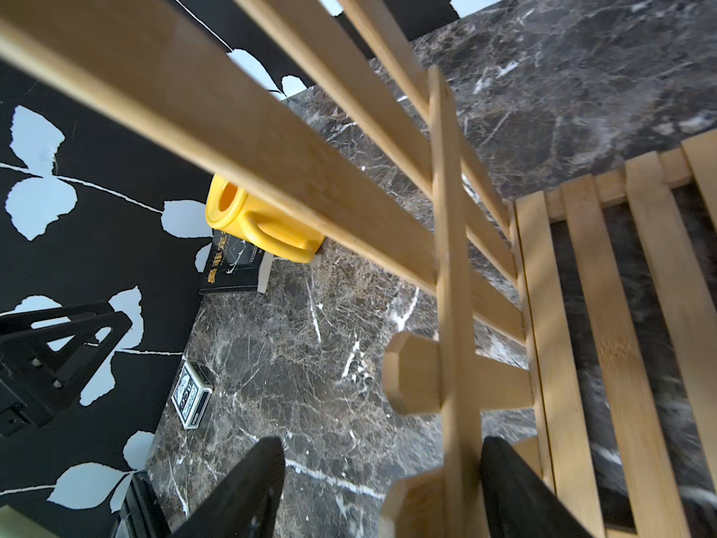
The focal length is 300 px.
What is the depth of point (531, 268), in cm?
20.7
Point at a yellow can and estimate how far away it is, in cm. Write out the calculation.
Position in the image: (239, 214)
Opposite edges: (207, 197), (313, 256)
Apparent size = sqrt((313 - 207)**2 + (256 - 197)**2) = 121 px
Real size ~ 13.7 cm
Depth = focal length * real size / apparent size = 300 * 13.7 / 121 = 34.0 cm
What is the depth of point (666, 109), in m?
0.201
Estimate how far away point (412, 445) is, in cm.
24.8
